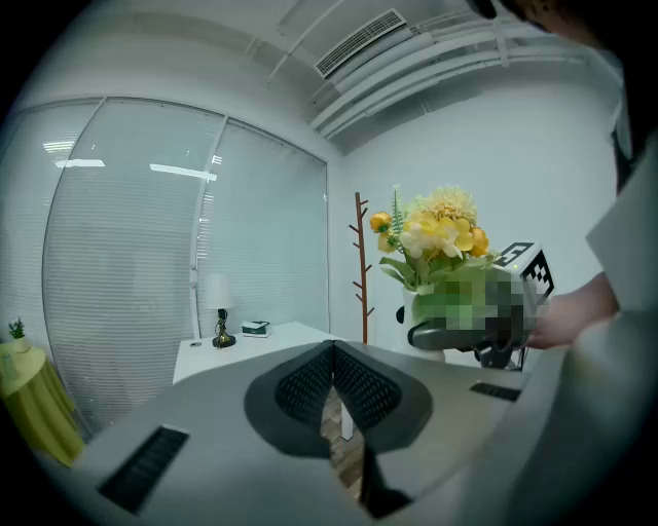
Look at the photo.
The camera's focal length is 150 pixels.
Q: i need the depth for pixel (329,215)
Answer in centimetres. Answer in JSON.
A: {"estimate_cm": 143.5}
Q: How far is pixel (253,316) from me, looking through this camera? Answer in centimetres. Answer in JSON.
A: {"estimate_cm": 92.8}
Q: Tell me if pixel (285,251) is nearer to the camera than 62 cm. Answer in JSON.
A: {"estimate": false}
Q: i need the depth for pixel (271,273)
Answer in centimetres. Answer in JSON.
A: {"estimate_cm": 104.7}
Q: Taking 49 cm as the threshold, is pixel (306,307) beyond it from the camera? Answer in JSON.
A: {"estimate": true}
